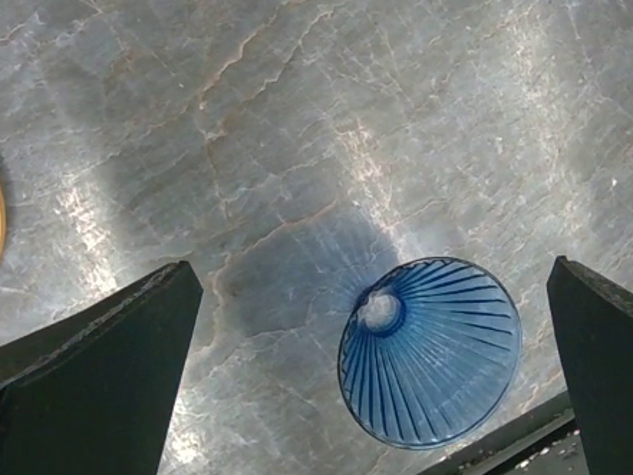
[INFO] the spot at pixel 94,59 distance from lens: 12.2 inches.
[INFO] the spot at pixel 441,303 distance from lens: 13.5 inches.
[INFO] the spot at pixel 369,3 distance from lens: 13.4 inches.
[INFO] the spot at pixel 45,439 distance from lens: 3.4 inches.
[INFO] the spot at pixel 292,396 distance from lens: 14.5 inches.
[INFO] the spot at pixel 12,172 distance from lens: 12.2 inches.
